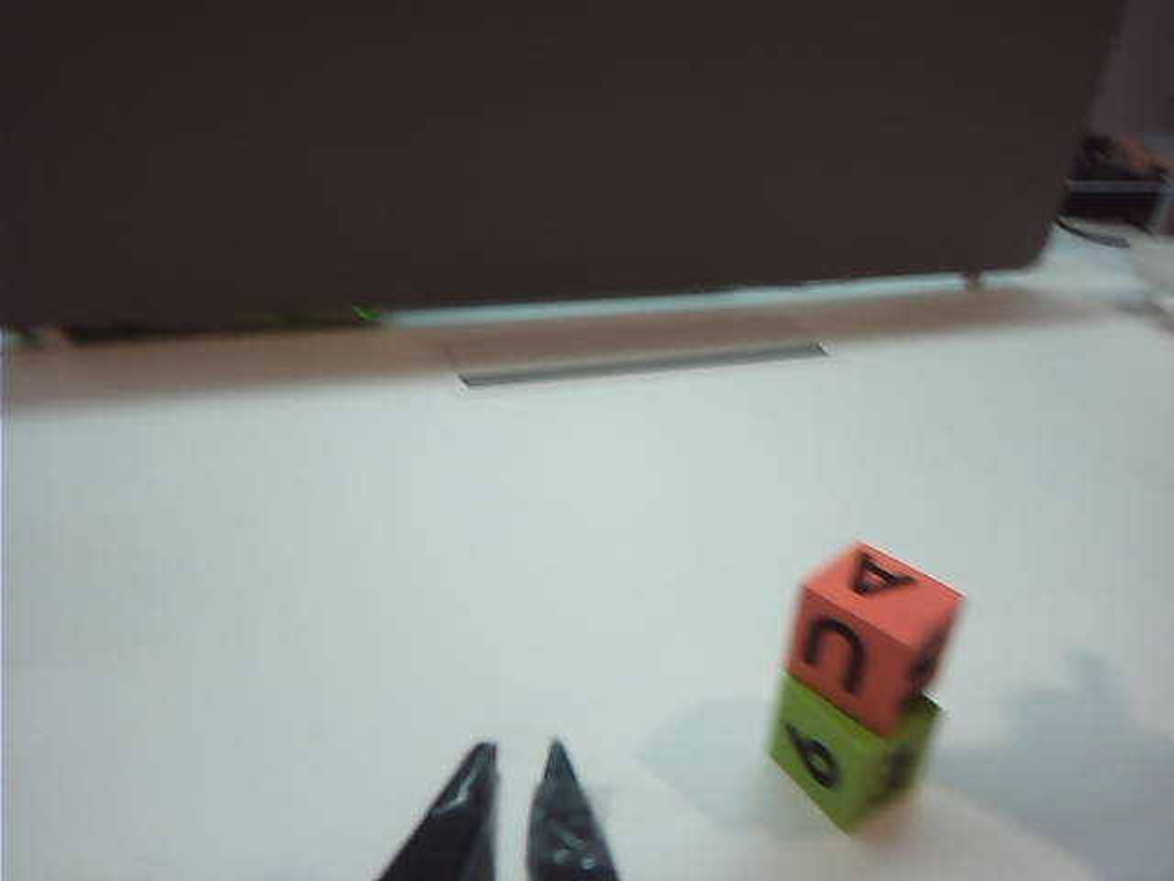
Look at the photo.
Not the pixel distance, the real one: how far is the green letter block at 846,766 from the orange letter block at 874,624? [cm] 6.8 cm
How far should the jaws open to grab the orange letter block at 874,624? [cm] 6.3 cm
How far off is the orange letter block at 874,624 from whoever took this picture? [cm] 33.8 cm
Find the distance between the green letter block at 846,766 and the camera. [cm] 35.8 cm
